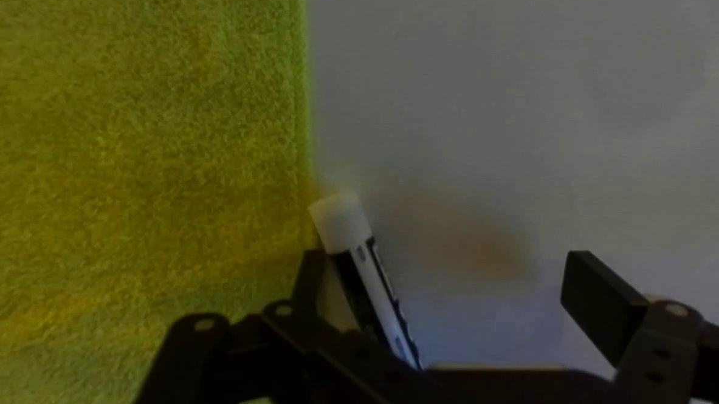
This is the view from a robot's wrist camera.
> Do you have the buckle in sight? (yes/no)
No.
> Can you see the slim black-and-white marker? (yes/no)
Yes.
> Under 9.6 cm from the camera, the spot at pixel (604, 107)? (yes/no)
No.
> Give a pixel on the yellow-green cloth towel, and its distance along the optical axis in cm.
(135, 164), 17 cm
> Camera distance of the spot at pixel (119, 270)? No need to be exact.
18 cm.
